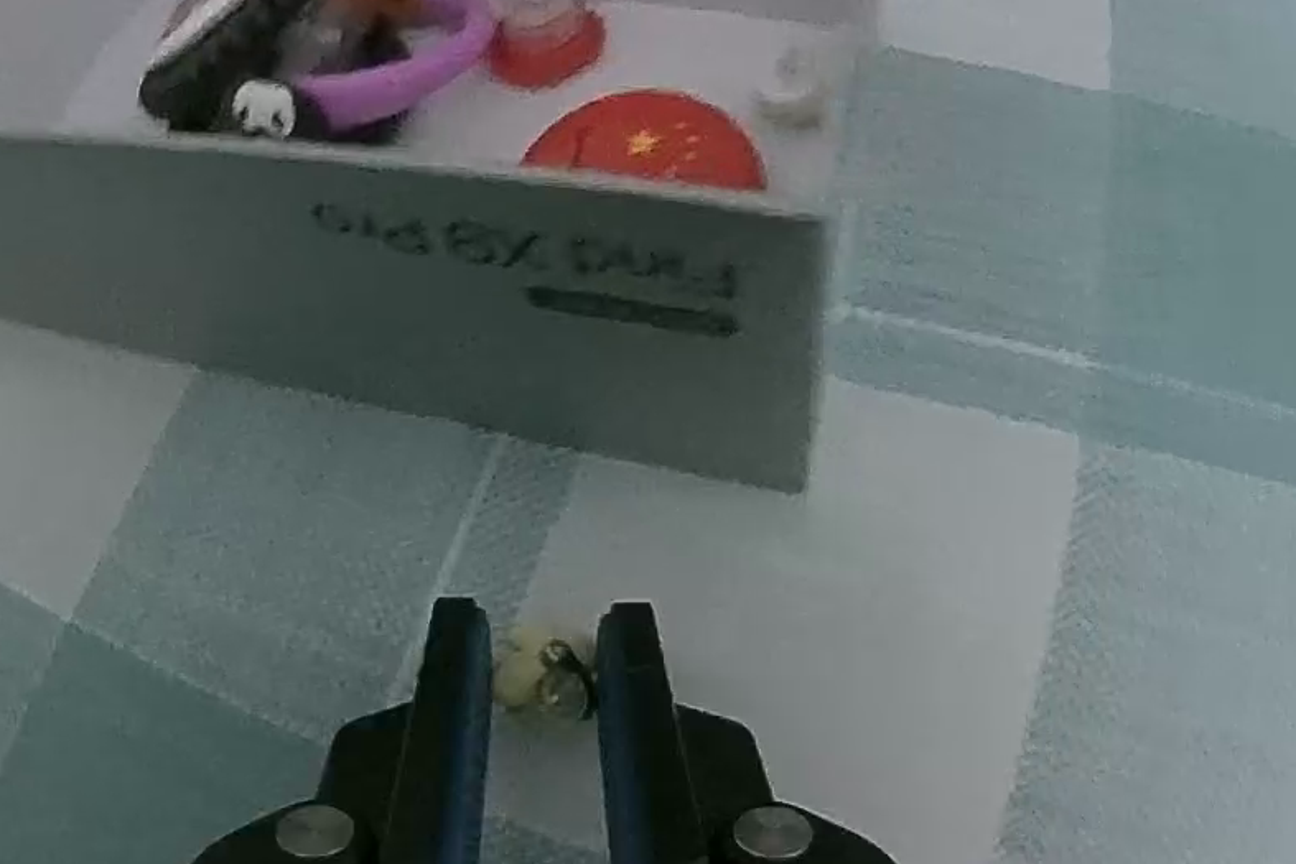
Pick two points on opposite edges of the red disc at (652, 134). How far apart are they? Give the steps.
Physical size ≈ 3.4 cm
Edge pixels: (555, 123), (754, 146)
Size in pixels = √((754 - 555)² + (146 - 123)²) = 200 px
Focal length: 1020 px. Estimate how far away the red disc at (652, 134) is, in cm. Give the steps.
Depth = focal length × physical size / size in pixels = 1020 × 3.4 / 200 = 17.3 cm
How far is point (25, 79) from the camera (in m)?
0.201
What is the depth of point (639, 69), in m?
0.182
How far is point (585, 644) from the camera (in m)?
0.134
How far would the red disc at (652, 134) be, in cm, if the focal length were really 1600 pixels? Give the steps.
Depth = focal length × physical size / size in pixels = 1600 × 3.4 / 200 = 27.2 cm
